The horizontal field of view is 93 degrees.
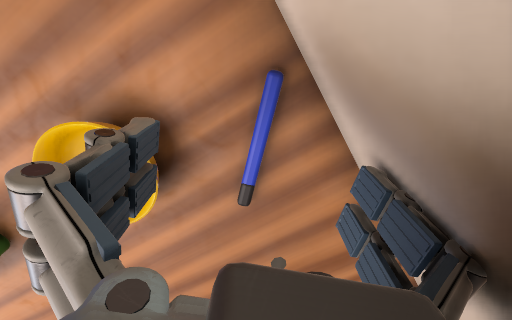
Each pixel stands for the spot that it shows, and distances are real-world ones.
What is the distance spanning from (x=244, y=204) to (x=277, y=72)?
0.424 ft

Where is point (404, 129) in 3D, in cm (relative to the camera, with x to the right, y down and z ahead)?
(4.9, -1.0, 8.0)

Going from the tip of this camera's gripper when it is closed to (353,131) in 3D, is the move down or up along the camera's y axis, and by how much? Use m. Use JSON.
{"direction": "up", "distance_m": 0.031}

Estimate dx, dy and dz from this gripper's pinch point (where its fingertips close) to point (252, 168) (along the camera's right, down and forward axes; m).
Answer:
(-0.004, -0.003, 0.079)

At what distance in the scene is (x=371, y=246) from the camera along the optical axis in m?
0.12

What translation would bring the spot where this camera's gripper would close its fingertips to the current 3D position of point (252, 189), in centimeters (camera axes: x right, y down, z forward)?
(-0.4, 1.8, 8.9)

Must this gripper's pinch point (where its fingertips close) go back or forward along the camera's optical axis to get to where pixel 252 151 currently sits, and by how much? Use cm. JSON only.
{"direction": "forward", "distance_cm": 7.2}

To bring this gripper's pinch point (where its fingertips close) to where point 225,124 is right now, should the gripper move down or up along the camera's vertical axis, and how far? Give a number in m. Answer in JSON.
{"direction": "up", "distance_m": 0.043}

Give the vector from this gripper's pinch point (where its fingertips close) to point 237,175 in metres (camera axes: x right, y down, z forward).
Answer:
(-0.019, 0.004, 0.094)

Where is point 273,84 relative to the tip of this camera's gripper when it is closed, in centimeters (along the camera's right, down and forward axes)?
(1.4, -7.2, 4.6)

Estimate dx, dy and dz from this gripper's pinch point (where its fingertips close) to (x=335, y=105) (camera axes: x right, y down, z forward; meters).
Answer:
(0.057, -0.051, 0.027)

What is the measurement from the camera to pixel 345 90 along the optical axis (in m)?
0.13

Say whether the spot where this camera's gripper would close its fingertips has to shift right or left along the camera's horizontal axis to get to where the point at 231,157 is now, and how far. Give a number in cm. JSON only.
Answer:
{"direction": "left", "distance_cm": 2.4}

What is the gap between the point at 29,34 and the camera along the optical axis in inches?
7.40

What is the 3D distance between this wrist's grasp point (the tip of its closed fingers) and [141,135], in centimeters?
6.9

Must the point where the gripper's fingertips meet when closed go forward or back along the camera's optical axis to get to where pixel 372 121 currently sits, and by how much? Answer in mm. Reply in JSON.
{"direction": "back", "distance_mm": 39}

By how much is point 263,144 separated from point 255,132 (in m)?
0.01

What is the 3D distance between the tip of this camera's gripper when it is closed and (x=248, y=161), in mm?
79

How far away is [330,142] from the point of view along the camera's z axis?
22.9 cm
